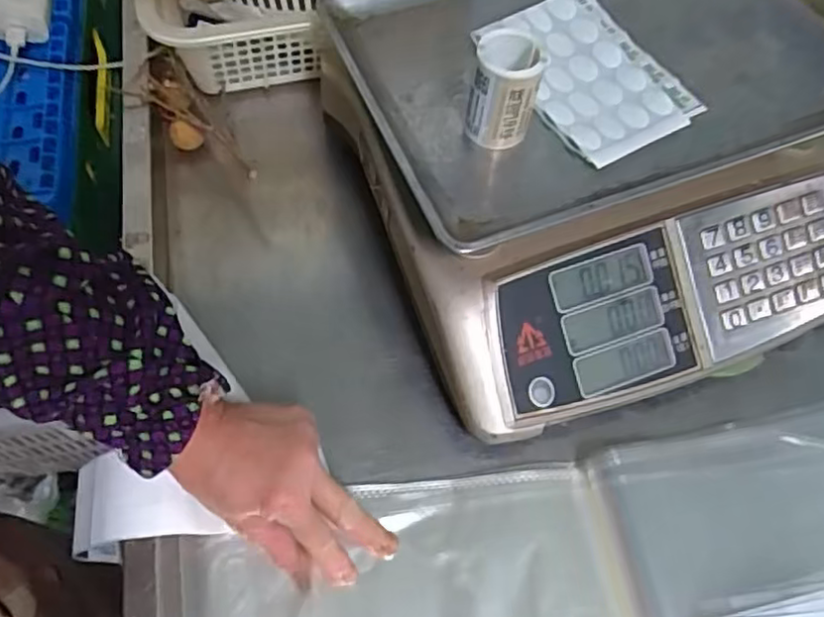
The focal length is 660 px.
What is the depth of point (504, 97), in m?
0.405
